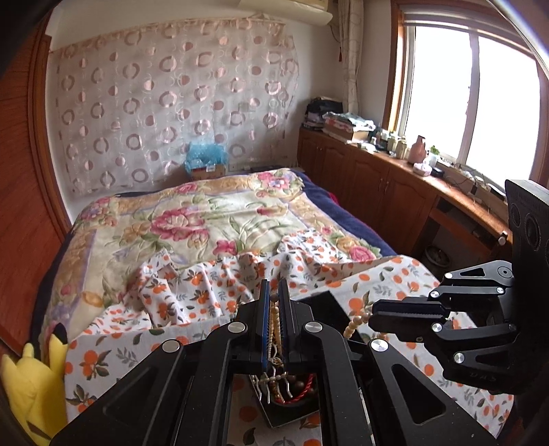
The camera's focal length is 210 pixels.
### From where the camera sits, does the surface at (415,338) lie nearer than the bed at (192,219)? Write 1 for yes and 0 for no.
1

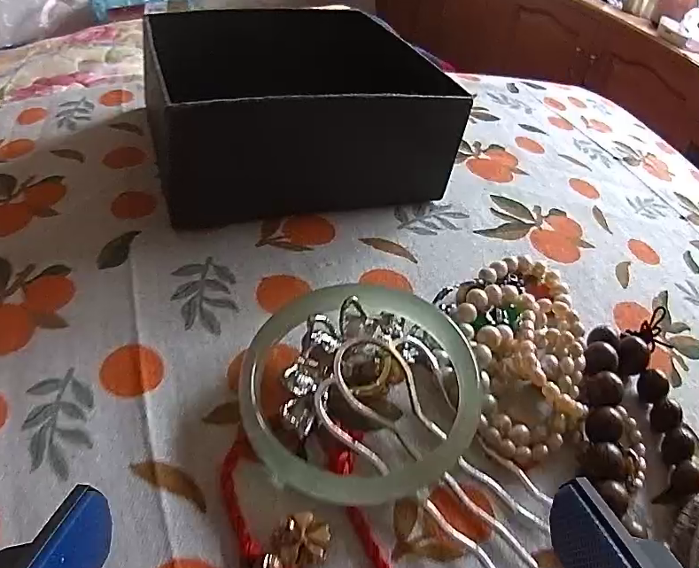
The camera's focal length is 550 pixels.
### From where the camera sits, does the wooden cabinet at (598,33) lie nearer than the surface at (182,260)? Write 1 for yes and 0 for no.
0

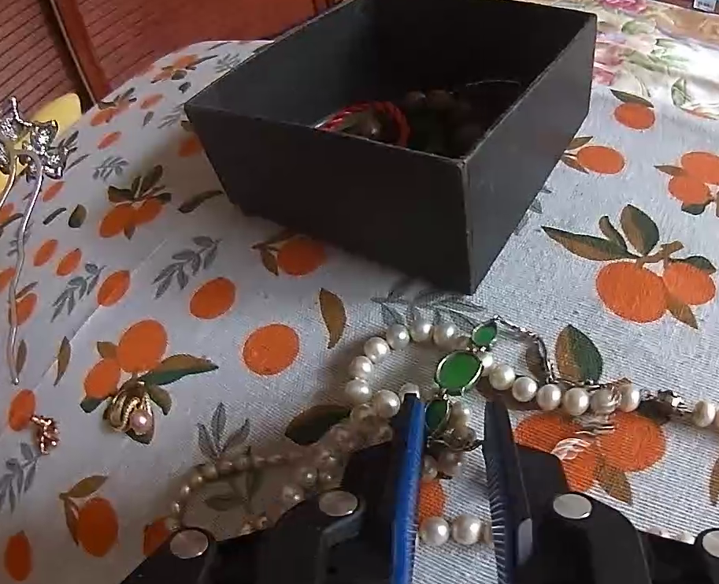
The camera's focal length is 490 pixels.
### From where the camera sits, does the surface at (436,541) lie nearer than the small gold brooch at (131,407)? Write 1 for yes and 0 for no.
1

